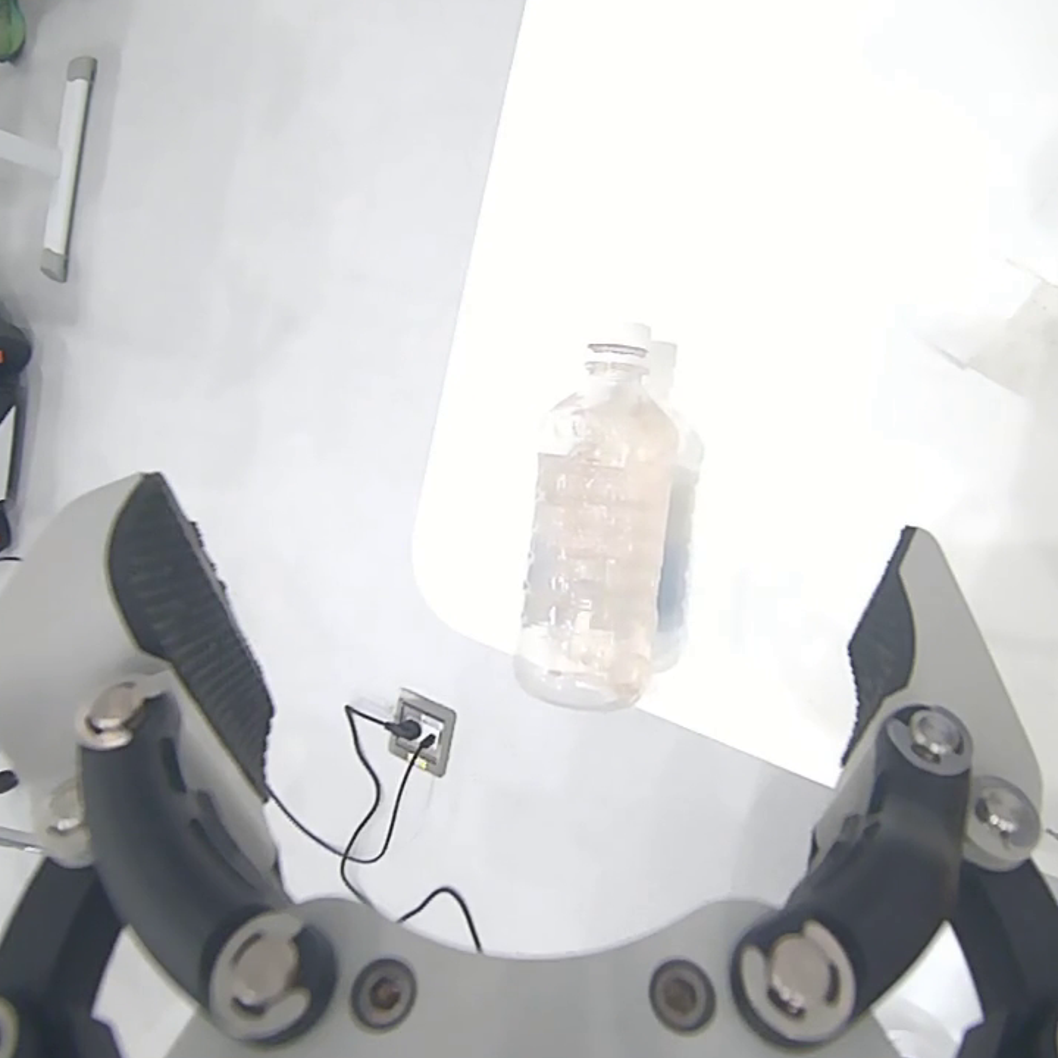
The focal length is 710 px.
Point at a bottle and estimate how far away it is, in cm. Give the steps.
Location: (607, 441)
Edge pixels: (578, 707), (622, 326)
Size in the image = sqrt((622 - 578)^2 + (707 - 326)^2) = 384 px
Physical size: about 18.4 cm
Distance from the camera = focal length * physical size / size in the image = 710 * 18.4 / 384 = 34.0 cm
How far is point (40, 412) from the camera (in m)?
1.56
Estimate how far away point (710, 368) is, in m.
0.35
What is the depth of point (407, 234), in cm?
115.3
